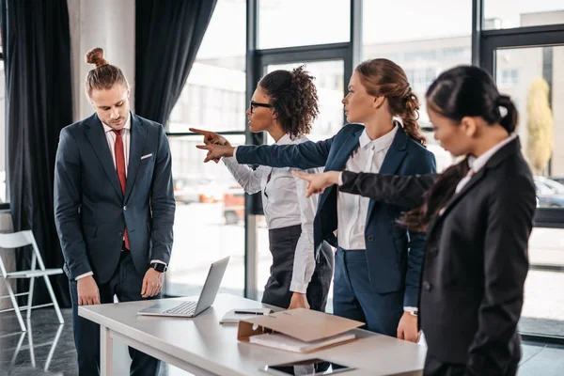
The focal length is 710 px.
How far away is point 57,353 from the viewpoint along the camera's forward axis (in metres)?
4.55

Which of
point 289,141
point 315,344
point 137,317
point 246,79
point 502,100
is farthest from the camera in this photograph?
point 246,79

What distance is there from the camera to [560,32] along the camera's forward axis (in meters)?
4.75

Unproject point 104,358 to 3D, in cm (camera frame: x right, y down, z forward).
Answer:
(-62, 60, 249)

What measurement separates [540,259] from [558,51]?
145cm

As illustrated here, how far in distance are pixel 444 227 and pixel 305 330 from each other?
1.90ft

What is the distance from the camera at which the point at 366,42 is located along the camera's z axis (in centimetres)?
548

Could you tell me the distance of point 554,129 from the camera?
488cm

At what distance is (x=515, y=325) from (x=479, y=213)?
24 centimetres

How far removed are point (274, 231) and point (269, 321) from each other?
0.88m

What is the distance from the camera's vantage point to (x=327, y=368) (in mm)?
2021

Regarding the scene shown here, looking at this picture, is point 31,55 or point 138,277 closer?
point 138,277

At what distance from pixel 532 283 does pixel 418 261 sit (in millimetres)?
3275

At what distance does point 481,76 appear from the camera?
4.99ft

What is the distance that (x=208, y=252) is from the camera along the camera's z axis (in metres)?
6.32

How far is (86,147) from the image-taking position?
2742 mm

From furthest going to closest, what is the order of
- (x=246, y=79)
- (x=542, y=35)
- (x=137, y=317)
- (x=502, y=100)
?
(x=246, y=79) → (x=542, y=35) → (x=137, y=317) → (x=502, y=100)

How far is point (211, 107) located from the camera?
6.27m

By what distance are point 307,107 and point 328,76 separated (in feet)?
9.33

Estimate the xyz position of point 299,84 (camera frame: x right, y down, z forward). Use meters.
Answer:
(0.07, -0.42, 2.84)

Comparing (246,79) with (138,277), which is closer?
(138,277)

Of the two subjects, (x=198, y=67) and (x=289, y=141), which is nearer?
(x=289, y=141)

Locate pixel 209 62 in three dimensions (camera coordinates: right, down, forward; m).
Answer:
(-0.65, -1.11, 6.27)
